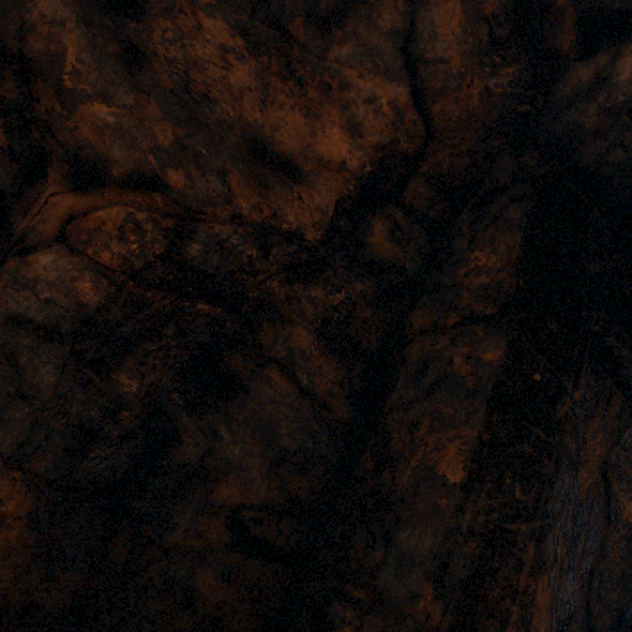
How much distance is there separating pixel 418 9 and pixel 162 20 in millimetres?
1589

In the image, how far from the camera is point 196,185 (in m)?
3.51

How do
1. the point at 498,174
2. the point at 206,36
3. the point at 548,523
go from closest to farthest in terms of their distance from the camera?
1. the point at 548,523
2. the point at 206,36
3. the point at 498,174

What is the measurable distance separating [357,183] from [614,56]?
6.74 ft

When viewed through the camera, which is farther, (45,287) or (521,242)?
(521,242)

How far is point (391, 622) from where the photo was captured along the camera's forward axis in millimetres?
2929

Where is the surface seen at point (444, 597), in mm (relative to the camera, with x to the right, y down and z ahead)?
(724, 1566, 2994)

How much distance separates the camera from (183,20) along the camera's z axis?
3909 millimetres

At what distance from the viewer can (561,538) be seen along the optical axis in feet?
11.4

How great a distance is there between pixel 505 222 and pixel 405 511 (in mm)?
2214

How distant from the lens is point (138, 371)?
3395 millimetres

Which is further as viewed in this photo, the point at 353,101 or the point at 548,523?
the point at 353,101

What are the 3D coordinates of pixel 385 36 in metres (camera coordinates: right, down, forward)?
(0.49, -1.79, 3.84)

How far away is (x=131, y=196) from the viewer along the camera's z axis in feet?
10.7

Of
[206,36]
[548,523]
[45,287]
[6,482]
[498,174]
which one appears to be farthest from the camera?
[498,174]

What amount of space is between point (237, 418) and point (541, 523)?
2122 millimetres

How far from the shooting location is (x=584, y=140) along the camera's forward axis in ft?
13.4

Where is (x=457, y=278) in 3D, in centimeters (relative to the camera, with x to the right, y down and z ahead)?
(105, -27, 408)

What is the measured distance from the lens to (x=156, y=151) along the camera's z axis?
3.38m

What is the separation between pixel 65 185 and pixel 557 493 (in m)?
3.43

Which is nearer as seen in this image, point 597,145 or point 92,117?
point 92,117

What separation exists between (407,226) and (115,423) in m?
2.47

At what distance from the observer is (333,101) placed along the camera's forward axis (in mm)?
3953
